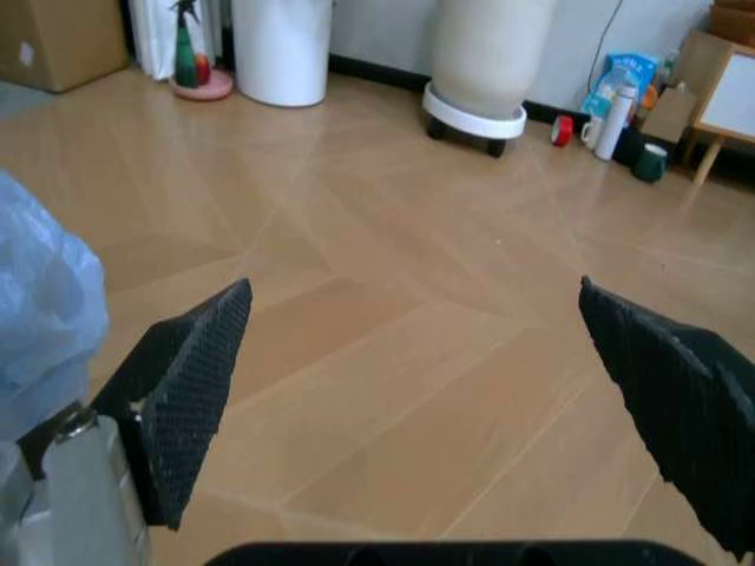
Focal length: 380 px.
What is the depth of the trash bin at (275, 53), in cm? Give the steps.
Actual size ≈ 33.7 cm
Endpoints: (235, 53), (328, 53)
Size in pixels = 328 - 235 = 93 px
Distance = focal length * actual size / size in pixels = 380 * 33.7 / 93 = 137.7 cm
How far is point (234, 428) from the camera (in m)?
0.546
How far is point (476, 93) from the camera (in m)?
1.295
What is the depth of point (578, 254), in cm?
102.7
